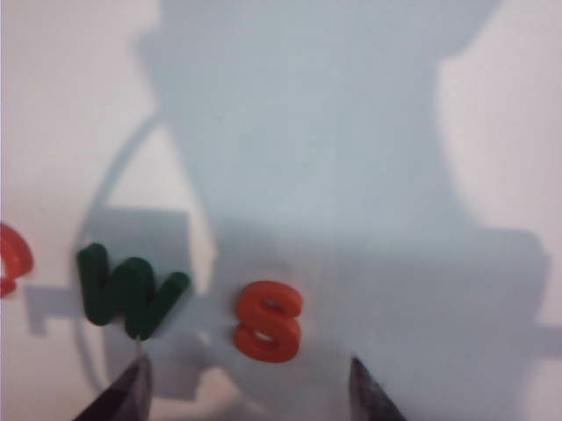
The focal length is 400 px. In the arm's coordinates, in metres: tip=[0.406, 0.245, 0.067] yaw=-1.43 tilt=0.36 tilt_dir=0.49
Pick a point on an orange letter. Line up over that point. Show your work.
Orange letter: at (268, 307)
Where the gripper would land: (266, 318)
Error right in the image ≈ -0.001 m
Error up in the image ≈ 0.002 m
Image right, in the arm's axes = (cos(yaw), sin(yaw)) = (cos(-1.43), sin(-1.43)) = (0.140, -0.990)
Image up, in the arm's axes = (-sin(yaw), cos(yaw)) = (0.990, 0.140)
Move = error right × image right + error up × image up = -0.001 × (0.140, -0.990) + 0.002 × (0.990, 0.140) = (0.002, 0.001) m
Target = tip + move = (0.406, 0.245) + (0.002, 0.001) = (0.408, 0.246) m
Length of the move = √(0.002² + 0.001²) = 0.002 m
Already lined up (within 0.02 m)? 0.002 < 0.02, so yes
